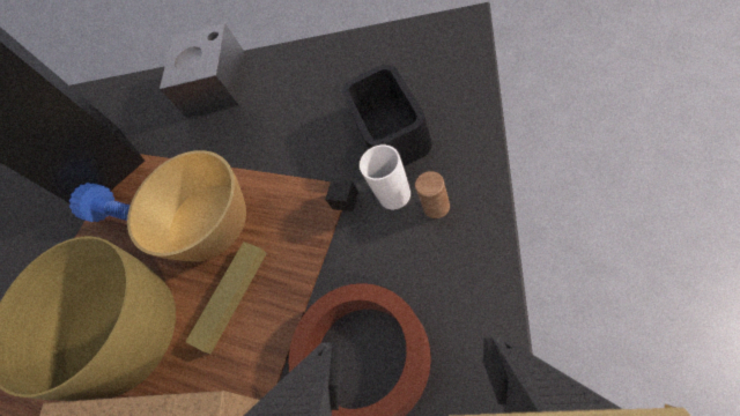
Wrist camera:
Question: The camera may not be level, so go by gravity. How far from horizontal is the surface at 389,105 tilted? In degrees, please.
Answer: Roughly 0°.

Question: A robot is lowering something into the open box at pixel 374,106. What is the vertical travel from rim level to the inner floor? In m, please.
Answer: Roughly 0.04 m.

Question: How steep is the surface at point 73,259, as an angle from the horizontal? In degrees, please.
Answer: Roughly 87°.

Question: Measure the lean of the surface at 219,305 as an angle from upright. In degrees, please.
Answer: Roughly 89°.

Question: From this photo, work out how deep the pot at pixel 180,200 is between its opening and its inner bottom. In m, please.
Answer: Roughly 0.04 m.

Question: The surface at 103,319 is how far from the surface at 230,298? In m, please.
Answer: Roughly 0.14 m.

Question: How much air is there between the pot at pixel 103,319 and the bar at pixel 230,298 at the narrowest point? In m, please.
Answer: Roughly 0.02 m.

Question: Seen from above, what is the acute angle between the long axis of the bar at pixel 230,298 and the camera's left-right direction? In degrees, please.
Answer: Roughly 65°.

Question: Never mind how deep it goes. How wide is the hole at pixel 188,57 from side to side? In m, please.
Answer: Roughly 0.03 m.

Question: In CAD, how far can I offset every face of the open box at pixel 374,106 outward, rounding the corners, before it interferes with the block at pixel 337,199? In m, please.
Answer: Roughly 0.03 m.

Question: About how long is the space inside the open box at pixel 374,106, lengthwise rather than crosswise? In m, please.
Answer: Roughly 0.07 m.

